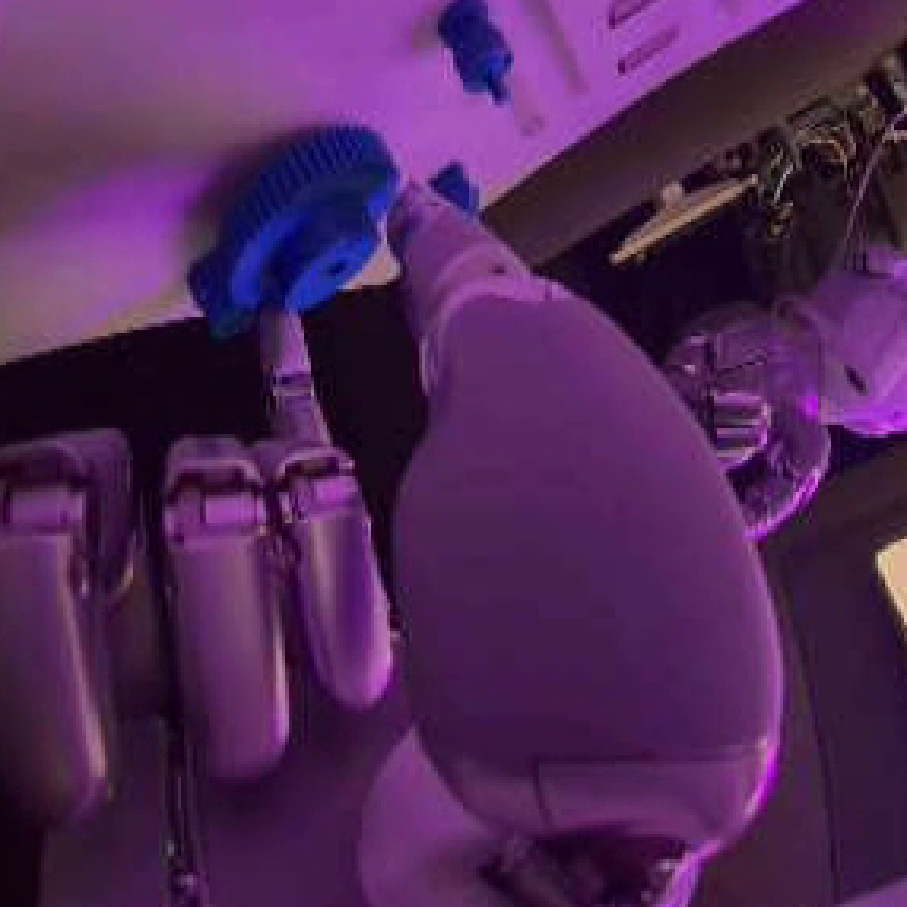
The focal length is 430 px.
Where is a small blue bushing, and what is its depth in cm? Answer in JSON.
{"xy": [309, 220], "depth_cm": 11.9}
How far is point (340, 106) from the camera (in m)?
0.10
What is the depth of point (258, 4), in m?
0.06
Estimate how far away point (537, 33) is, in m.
0.10
